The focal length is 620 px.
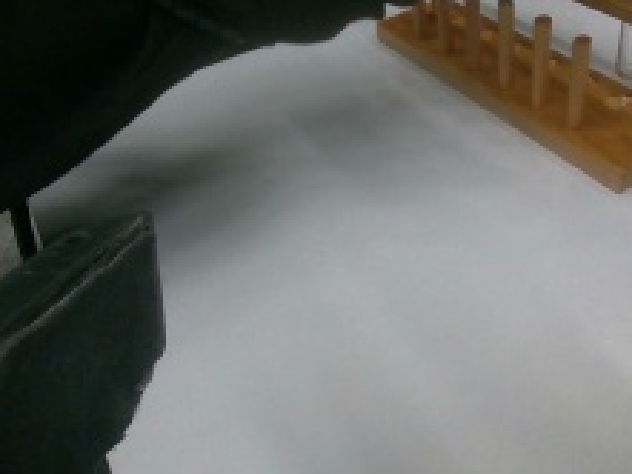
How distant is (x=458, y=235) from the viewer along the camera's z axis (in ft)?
1.044

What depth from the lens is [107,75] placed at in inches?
11.36

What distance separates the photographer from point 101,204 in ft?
1.290

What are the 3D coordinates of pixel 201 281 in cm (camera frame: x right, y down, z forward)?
(-5.7, 2.2, 33.1)

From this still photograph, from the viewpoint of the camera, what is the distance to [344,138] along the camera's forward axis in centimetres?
39.8

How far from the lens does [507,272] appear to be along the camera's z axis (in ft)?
0.967

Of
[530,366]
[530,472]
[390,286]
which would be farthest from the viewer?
[390,286]

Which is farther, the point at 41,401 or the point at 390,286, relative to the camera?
the point at 390,286

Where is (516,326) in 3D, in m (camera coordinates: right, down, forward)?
(0.090, 0.041, 0.272)

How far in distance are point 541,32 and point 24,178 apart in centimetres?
26.6

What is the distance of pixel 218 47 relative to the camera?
30.4 centimetres

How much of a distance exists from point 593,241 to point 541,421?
0.104m

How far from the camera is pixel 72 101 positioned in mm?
286

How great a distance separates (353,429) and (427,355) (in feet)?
0.150

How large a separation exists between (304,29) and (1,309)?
0.266 metres

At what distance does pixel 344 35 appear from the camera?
49.9 centimetres

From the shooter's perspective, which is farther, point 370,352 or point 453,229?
point 453,229

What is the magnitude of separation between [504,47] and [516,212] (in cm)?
10.8

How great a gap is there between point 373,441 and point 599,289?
125 millimetres

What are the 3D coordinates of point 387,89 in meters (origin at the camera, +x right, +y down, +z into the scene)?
(0.051, -0.103, 0.430)

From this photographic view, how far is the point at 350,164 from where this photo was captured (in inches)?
14.87

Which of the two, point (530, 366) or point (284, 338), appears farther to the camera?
point (284, 338)

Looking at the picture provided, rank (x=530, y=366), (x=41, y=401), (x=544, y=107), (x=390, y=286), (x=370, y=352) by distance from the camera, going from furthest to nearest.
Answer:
(x=544, y=107)
(x=390, y=286)
(x=370, y=352)
(x=530, y=366)
(x=41, y=401)
